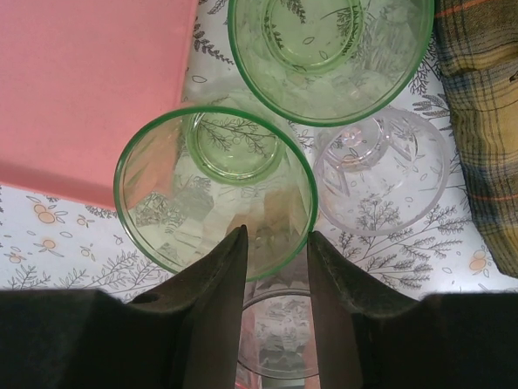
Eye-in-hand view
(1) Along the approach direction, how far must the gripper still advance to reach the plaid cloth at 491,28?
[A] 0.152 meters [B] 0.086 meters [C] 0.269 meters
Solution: B
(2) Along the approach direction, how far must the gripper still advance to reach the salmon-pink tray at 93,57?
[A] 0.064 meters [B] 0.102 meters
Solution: B
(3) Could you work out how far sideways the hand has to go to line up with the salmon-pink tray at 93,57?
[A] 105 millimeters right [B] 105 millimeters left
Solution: B
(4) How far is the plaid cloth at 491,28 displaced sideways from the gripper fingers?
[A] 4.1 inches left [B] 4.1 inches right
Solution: B
